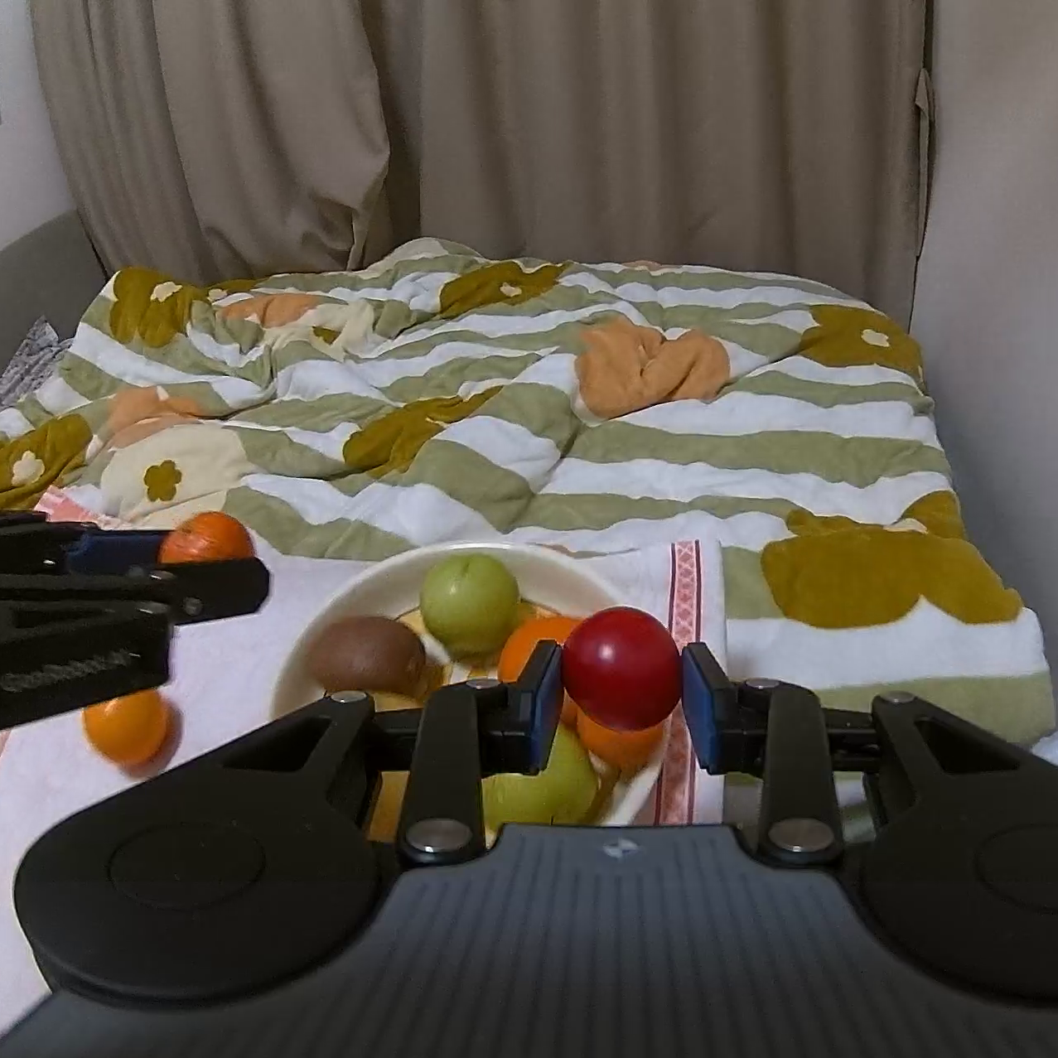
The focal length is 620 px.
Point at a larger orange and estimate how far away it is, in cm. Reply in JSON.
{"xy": [128, 731], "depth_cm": 24.2}
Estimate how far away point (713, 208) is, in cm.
122.3
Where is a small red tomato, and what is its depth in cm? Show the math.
Location: (620, 659)
Edges: (621, 607), (621, 730)
Span in pixels = 730 − 607 = 123 px
Real span ≈ 2.9 cm
Depth = focal length × real span / span in pixels = 620 × 2.9 / 123 = 14.6 cm
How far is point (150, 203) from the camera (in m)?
1.134
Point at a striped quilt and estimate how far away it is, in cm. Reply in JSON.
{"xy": [436, 394], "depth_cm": 85.7}
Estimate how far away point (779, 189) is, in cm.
117.8
